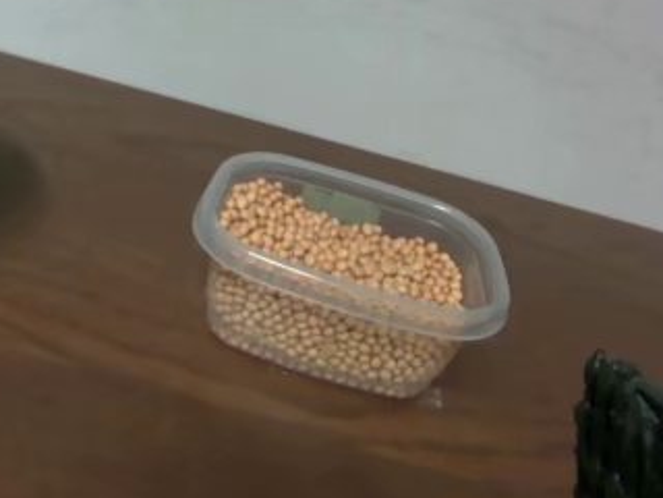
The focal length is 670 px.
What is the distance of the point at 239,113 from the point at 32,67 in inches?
7.60

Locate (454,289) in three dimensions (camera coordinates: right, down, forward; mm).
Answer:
(64, 21, 376)

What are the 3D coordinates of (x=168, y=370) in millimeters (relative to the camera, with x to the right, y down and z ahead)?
(-82, 61, 332)

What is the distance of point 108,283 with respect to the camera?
14.54 inches

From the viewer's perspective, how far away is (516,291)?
49.9 centimetres

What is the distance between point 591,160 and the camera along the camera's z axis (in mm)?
622

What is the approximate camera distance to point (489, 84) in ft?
1.92

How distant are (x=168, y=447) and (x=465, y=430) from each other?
156 millimetres

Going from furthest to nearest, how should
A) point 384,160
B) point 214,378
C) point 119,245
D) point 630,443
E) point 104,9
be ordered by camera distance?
point 384,160 > point 104,9 > point 119,245 > point 214,378 > point 630,443

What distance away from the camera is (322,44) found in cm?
56.9

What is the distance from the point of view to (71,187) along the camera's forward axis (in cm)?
43.3

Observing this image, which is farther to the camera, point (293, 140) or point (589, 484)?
point (293, 140)

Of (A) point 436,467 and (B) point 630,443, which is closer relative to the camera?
(B) point 630,443

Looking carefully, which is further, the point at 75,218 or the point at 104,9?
the point at 104,9

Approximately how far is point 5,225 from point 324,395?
0.697 feet

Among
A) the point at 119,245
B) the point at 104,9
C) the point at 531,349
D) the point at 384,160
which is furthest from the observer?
the point at 384,160

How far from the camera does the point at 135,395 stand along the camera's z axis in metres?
0.31

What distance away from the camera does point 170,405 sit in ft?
1.03

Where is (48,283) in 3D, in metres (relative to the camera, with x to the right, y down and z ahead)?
(-0.155, 0.019, 0.353)

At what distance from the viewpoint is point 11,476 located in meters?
0.26

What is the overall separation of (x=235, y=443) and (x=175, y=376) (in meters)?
0.05

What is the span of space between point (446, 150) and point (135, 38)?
0.966ft

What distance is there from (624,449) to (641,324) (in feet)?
1.52
